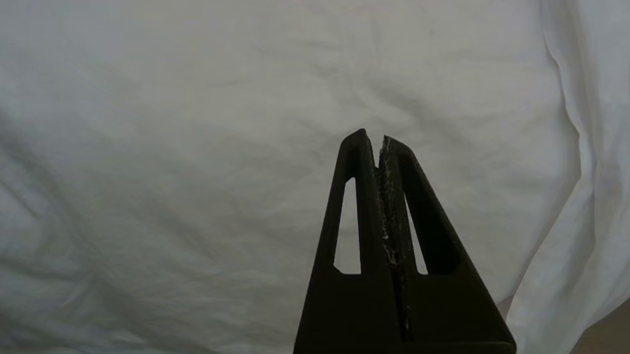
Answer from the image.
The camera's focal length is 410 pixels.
How far away does the spot at pixel column 554, row 97 sit from the point where this was shot? Answer: around 296 millimeters
Find the distance between the spot at pixel column 178, row 7 and the spot at pixel column 5, row 43. Answer: around 130 millimeters
Which is closer to the camera if you compare the spot at pixel column 228, row 123 and the spot at pixel column 118, row 334? Answer: the spot at pixel column 228, row 123
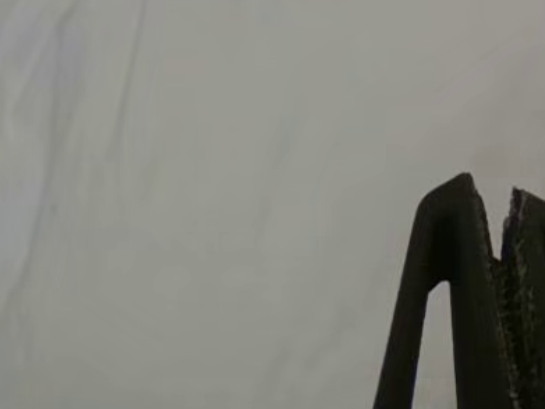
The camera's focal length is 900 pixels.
How far away does the spot at pixel column 296, row 240 sit from the point where this was shot? Answer: around 345 millimeters
Find the distance between the spot at pixel column 347, row 204 and the spot at pixel column 516, row 9. Answer: around 92 millimeters
Which is closer to the camera if you compare the spot at pixel column 55, row 391 and the spot at pixel column 346, row 168? Answer: the spot at pixel column 346, row 168
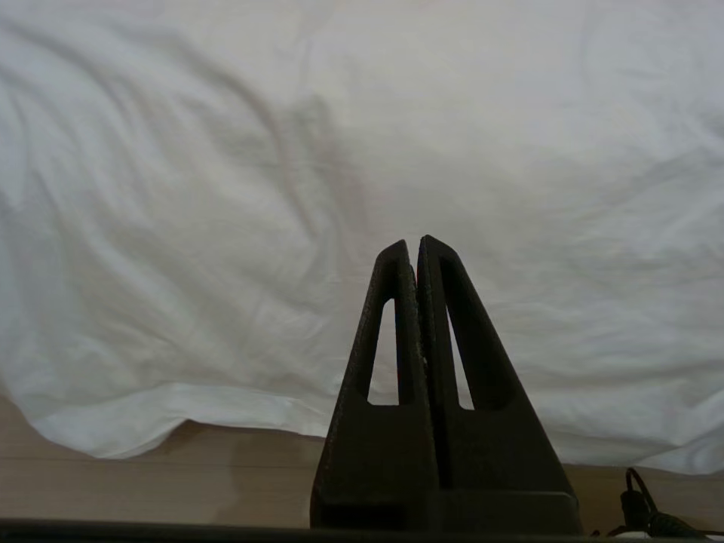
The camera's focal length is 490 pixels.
How far away does the spot at pixel column 626, row 200 sit from the point where this was shot? Answer: around 375 millimeters
Find the distance between the spot at pixel column 719, row 233 and the spot at pixel column 648, row 100. Answer: around 117 millimeters
Which is closer to the camera if you compare the spot at pixel column 206, row 402 and the spot at pixel column 719, row 233? Answer: the spot at pixel column 719, row 233
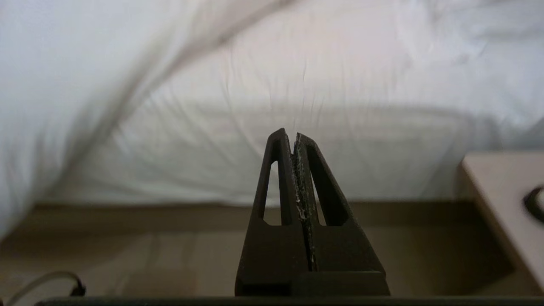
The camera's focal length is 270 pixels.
How far away does the spot at pixel column 77, row 99 sit from the point where this was shot? Answer: around 370 millimeters
Find the distance between the spot at pixel column 77, row 99 and the spot at pixel column 168, row 243. Answer: around 573 millimeters
Which is closer to the camera if you compare the spot at pixel column 171, row 103 and the spot at pixel column 100, row 278? Answer: the spot at pixel column 171, row 103
